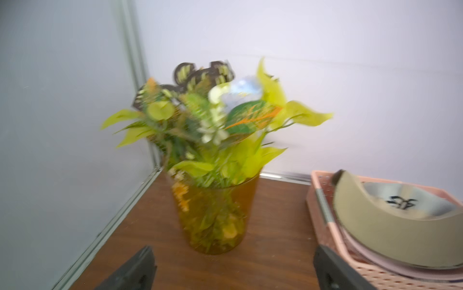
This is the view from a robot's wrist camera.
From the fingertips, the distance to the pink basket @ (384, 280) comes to 29.3 centimetres.
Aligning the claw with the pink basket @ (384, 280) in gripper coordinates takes 22.7 centimetres right and 17.0 centimetres down.
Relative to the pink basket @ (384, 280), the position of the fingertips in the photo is higher.
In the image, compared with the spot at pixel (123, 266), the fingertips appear higher.
